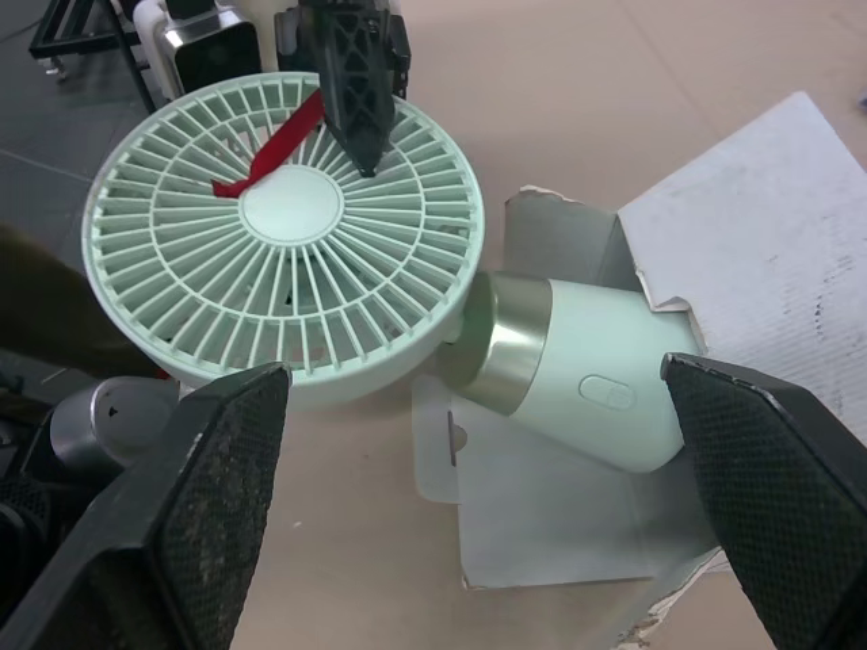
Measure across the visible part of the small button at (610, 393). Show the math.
True size ≈ 1.9 cm
Edges: (580, 383), (633, 402)
Apparent size = √((633 − 580)² + (402 − 383)²) = 56 px
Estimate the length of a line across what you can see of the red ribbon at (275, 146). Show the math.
True size ≈ 5.5 cm
Edges: (218, 197), (323, 106)
Apparent size = √((323 − 218)² + (197 − 106)²) = 139 px
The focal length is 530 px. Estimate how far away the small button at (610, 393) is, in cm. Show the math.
Depth = focal length × true size / apparent size = 530 × 1.9 / 56 = 18.0 cm
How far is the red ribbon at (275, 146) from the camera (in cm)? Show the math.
Depth = focal length × true size / apparent size = 530 × 5.5 / 139 = 21.0 cm
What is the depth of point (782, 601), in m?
0.066
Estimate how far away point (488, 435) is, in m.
0.261
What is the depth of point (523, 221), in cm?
23.4
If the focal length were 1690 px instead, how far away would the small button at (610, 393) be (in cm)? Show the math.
Depth = focal length × true size / apparent size = 1690 × 1.9 / 56 = 57.3 cm
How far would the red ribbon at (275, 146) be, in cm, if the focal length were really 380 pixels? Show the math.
Depth = focal length × true size / apparent size = 380 × 5.5 / 139 = 15.0 cm
